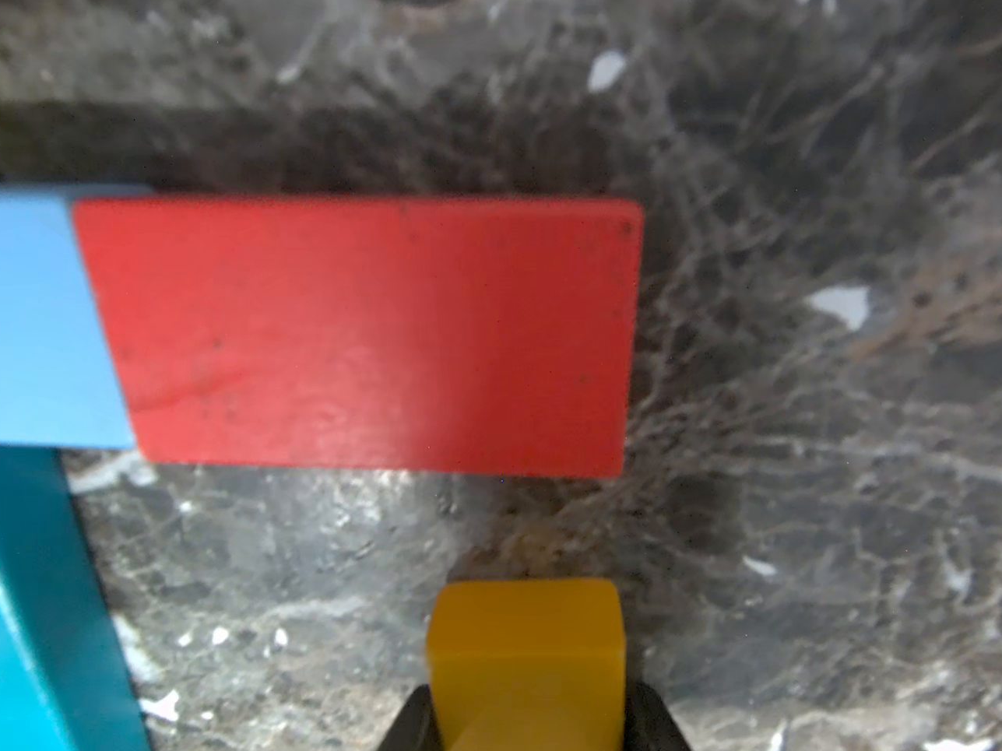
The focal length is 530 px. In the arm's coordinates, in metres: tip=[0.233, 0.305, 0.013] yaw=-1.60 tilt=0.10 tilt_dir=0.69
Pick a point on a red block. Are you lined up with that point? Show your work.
Red block: at (326, 333)
Spot straight below the gripper: (532, 698)
Offset right in the picture ≈ -0.022 m
Offset up in the picture ≈ 0.066 m
Picture right, in the arm's axes = (cos(yaw), sin(yaw)) = (cos(-1.60), sin(-1.60)) = (-0.029, -1.000)
Picture up, in the arm's axes = (-sin(yaw), cos(yaw)) = (1.000, -0.029)
Move = offset right × picture right + offset up × picture up = -0.022 × (-0.029, -1.000) + 0.066 × (1.000, -0.029) = (0.067, 0.020) m
Goal = tip + move = (0.233, 0.305) + (0.067, 0.020) = (0.300, 0.325) m
Distance to move = √(0.067² + 0.020²) = 0.070 m
Lined up (within 0.02 m)? 0.070 ≥ 0.02, so no
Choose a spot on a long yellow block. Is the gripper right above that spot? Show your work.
Long yellow block: at (523, 640)
Spot straight below the gripper: (532, 698)
Offset right in the picture ≈ -0.001 m
Offset up in the picture ≈ 0.023 m
Picture right, in the arm's axes = (cos(yaw), sin(yaw)) = (cos(-1.60), sin(-1.60)) = (-0.029, -1.000)
Picture up, in the arm's axes = (-sin(yaw), cos(yaw)) = (1.000, -0.029)
Move = offset right × picture right + offset up × picture up = -0.001 × (-0.029, -1.000) + 0.023 × (1.000, -0.029) = (0.023, 0.000) m
Goal = tip + move = (0.233, 0.305) + (0.023, 0.000) = (0.256, 0.305) m
Distance to move = √(0.023² + 0.000²) = 0.023 m
Lined up (within 0.02 m)? 0.023 ≥ 0.02, so no
